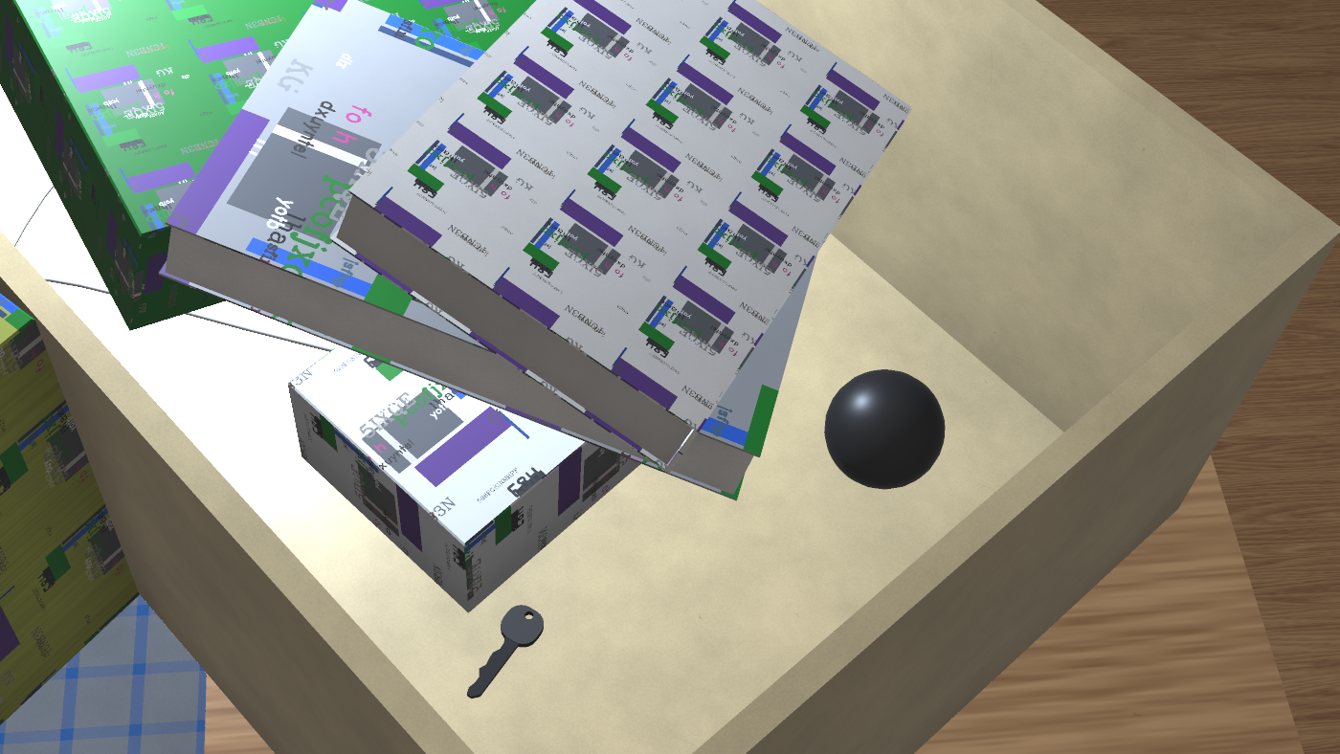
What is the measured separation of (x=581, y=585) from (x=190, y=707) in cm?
18.1

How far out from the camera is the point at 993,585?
2.289 feet

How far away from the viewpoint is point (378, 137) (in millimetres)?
745

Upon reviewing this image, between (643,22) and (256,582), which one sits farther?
(643,22)

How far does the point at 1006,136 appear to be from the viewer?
2.718 ft

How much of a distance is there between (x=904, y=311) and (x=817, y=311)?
0.148 feet

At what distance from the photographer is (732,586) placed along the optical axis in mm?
864

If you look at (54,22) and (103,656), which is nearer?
(54,22)

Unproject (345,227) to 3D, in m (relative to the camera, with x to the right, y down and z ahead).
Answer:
(-0.119, -0.055, 0.681)

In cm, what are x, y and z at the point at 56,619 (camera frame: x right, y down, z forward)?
(-26.2, 10.4, 79.7)

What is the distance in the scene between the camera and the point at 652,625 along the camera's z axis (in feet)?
2.791

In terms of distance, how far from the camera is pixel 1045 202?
0.834m

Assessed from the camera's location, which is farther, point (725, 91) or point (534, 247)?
point (725, 91)

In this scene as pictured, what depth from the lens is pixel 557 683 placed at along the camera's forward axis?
2.729 feet

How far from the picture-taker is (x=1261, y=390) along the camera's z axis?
183.8cm

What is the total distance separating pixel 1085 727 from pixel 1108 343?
0.175 meters

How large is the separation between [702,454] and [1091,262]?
0.233 meters
